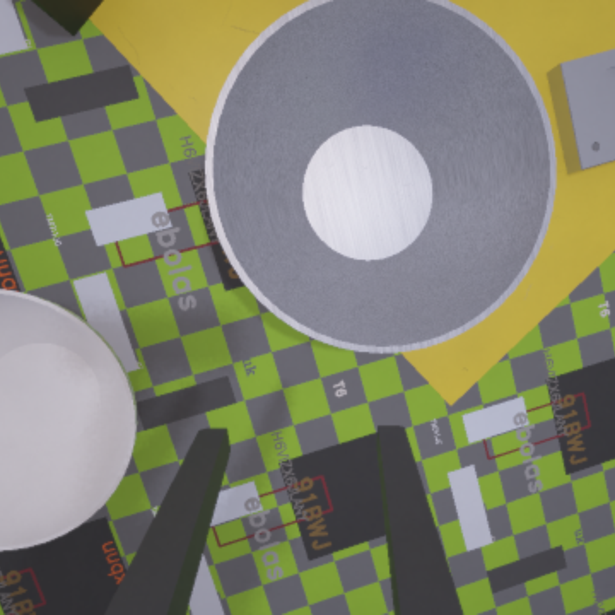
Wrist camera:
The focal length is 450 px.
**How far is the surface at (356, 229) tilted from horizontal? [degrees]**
0°

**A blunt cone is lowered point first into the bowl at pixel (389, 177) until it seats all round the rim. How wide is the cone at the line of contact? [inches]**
6 inches

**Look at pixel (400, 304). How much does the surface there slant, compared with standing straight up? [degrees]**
38°

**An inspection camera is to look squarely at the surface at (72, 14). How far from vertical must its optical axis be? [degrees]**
90°

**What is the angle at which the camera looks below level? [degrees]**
83°

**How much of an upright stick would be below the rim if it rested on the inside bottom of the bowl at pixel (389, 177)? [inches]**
2 inches

